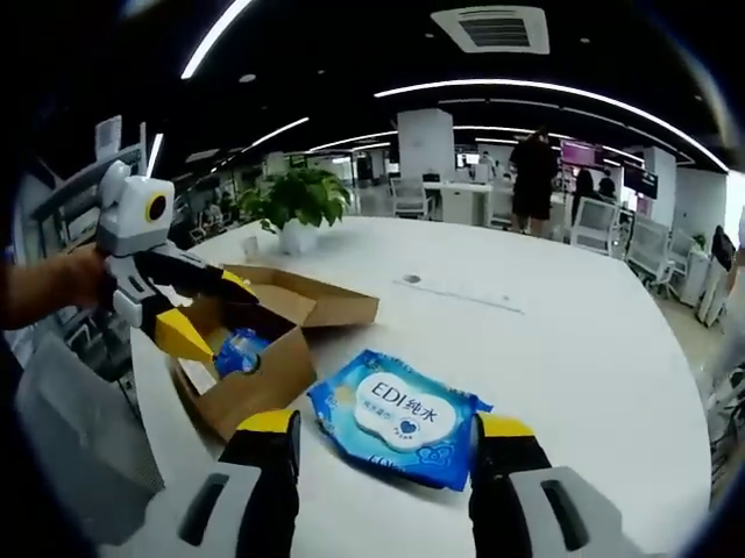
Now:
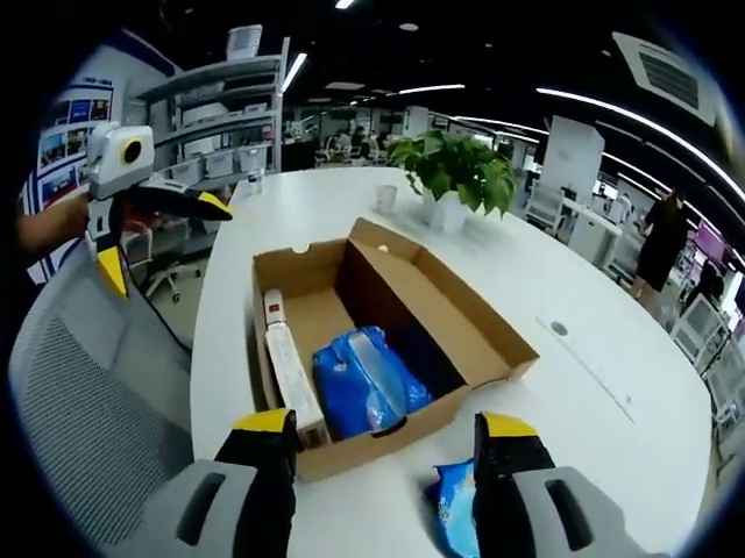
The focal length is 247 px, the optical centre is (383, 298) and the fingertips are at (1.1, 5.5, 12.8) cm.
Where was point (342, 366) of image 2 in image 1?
[228, 358]
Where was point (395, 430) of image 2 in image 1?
[257, 369]
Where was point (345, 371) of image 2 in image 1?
[230, 359]
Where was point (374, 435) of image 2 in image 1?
[244, 375]
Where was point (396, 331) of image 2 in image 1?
[267, 329]
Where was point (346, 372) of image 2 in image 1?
[230, 359]
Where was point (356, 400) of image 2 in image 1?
[238, 369]
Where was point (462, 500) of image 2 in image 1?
[340, 411]
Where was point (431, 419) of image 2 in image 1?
[287, 358]
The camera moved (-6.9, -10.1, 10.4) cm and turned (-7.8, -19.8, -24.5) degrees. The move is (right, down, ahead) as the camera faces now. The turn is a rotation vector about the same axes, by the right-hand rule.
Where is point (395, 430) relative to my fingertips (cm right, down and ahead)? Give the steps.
Match in image 1: (257, 369)
Lens distortion: too large to triangulate
Depth by eye ≈ 16.5 cm
Right of the camera ≈ 0.9 cm
Down from the camera ≈ 9.8 cm
Offset = (right, down, depth) − fingertips = (0.9, 9.8, 16.5) − (1.1, 5.5, 12.8) = (-0.2, 4.3, 3.7) cm
Between the fingers? no
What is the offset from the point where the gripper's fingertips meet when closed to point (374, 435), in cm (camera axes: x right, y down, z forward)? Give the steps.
Match in image 1: (244, 375)
Lens distortion: too large to triangulate
Depth by eye ≈ 15.5 cm
Right of the camera ≈ -0.7 cm
Down from the camera ≈ 9.7 cm
Offset = (right, down, depth) − fingertips = (-0.7, 9.7, 15.5) − (1.1, 5.5, 12.8) = (-1.8, 4.2, 2.7) cm
Between the fingers? no
